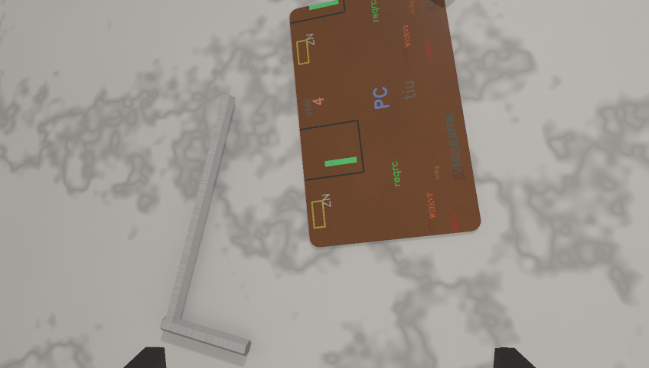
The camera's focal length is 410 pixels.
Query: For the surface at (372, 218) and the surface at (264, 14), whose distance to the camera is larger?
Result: the surface at (264, 14)
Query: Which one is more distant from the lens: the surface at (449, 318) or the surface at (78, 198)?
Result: the surface at (78, 198)
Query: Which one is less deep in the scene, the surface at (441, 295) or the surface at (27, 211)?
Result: the surface at (441, 295)
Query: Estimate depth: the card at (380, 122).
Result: 0.137 m
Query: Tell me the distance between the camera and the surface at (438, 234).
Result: 0.127 m
